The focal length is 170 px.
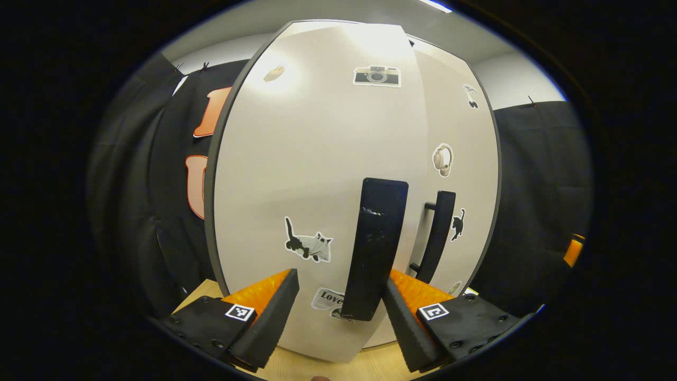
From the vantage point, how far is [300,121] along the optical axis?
159 millimetres

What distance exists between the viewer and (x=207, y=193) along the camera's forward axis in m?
0.171

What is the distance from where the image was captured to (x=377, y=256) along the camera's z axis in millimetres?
113

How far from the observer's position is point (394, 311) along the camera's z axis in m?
0.081

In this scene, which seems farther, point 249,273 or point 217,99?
point 217,99

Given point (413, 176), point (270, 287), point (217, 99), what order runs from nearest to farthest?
point (270, 287) → point (413, 176) → point (217, 99)

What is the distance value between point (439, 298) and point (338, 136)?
6.88 inches

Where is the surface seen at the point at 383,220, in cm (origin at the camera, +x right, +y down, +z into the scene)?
(3.1, 2.1, 11.1)

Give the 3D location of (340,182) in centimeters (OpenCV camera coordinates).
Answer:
(0.2, -1.1, 15.8)

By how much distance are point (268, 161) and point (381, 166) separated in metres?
0.114

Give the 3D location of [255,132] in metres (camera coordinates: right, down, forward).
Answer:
(-0.095, -0.078, 0.165)

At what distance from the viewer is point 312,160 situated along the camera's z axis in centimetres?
16.0

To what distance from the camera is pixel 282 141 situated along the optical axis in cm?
16.2

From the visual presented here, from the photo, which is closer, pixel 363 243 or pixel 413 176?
pixel 363 243

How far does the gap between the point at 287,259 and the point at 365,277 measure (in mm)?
96

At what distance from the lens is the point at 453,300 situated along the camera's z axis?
0.206 feet

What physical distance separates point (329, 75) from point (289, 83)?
0.162ft

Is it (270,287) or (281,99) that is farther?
(281,99)

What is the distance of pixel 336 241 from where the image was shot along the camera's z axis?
0.531 feet

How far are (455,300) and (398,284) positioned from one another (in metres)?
0.052

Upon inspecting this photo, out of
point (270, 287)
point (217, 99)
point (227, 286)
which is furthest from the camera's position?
point (217, 99)

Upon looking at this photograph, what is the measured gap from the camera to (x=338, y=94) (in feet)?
0.502

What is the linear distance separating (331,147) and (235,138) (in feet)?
0.393
